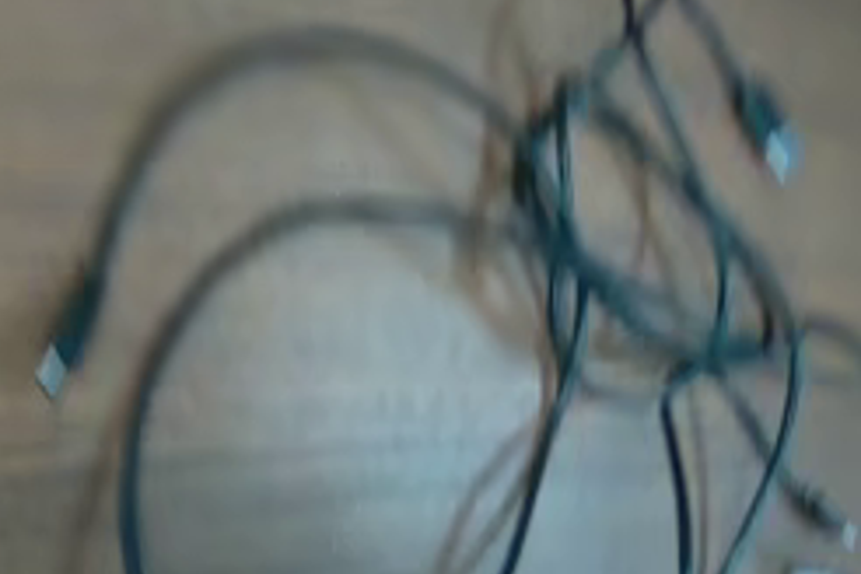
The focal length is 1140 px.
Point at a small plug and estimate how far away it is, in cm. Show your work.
Position in the image: (764, 120)
Edge pixels: (740, 78), (787, 172)
Apparent size = √((787 − 740)² + (172 − 78)²) = 105 px
True size ≈ 3.9 cm
Distance = focal length × true size ÷ apparent size = 1140 × 3.9 ÷ 105 = 42.3 cm
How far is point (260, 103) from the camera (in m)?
0.272
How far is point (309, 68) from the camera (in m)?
0.281
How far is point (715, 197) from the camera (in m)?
0.377
